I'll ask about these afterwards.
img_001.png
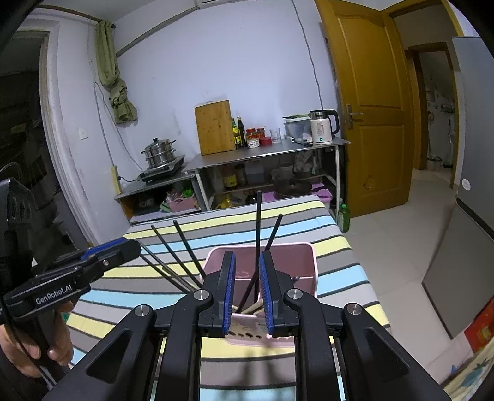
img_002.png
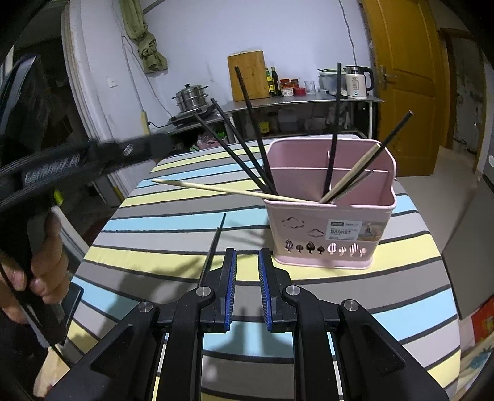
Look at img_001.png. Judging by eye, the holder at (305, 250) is 0.25 metres from the camera.
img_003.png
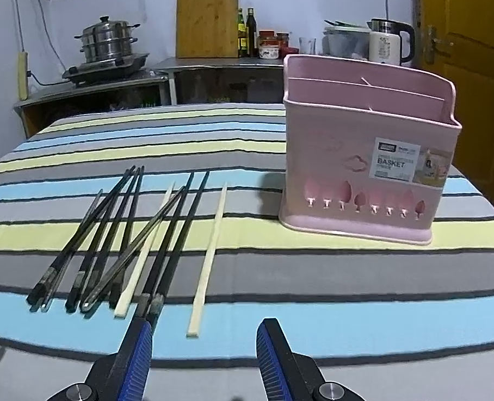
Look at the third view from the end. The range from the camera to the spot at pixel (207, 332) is 0.06 metres.
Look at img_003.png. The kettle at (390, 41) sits 1.17 metres from the camera.
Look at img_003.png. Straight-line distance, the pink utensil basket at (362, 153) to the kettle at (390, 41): 1.23 metres.
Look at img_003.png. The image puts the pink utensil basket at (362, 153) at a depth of 0.24 metres.
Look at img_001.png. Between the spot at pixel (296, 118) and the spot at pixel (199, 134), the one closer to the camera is the spot at pixel (296, 118).
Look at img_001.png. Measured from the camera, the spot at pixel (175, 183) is 1.36 metres away.
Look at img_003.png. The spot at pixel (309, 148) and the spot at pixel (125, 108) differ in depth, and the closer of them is the spot at pixel (309, 148).
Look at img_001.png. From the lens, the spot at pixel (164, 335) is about 0.06 metres away.
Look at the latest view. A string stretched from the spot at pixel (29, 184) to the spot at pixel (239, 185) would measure 0.28 metres.
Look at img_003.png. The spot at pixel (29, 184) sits 0.38 metres from the camera.
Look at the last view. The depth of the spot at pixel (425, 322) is 0.19 metres.
